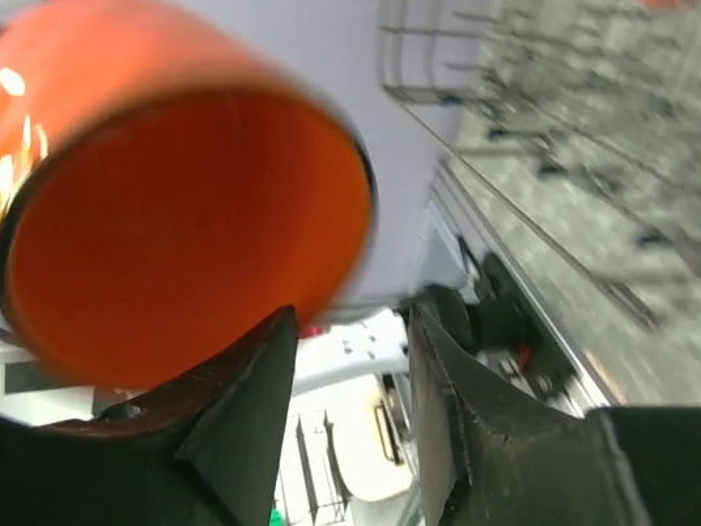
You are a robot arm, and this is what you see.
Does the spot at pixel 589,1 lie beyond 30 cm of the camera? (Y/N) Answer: Y
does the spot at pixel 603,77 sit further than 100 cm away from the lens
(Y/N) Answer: N
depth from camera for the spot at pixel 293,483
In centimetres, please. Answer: 222.2 cm
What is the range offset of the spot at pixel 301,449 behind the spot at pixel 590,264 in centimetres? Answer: 178.3 cm
